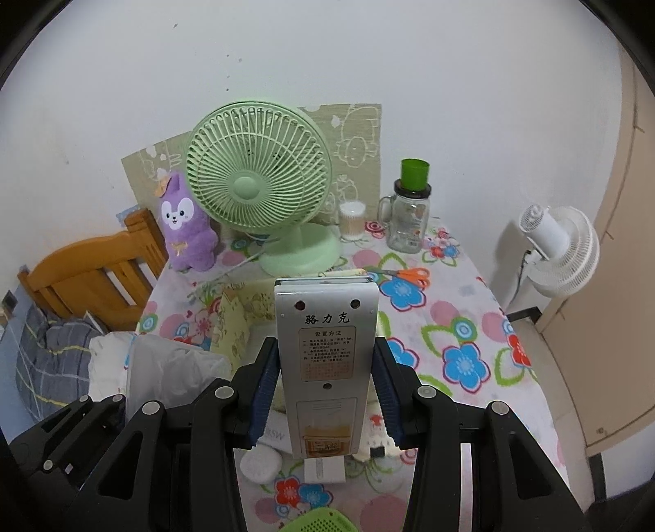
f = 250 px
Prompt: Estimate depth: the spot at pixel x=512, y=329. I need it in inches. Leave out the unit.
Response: 13.6

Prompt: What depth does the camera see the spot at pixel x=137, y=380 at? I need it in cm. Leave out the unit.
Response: 8.6

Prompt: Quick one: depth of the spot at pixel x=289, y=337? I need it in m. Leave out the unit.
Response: 0.105

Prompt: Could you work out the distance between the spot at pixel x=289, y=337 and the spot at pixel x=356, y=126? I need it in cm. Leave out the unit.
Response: 48.7

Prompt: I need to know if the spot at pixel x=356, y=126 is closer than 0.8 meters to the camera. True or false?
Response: true

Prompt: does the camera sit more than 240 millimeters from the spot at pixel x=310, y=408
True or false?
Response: false

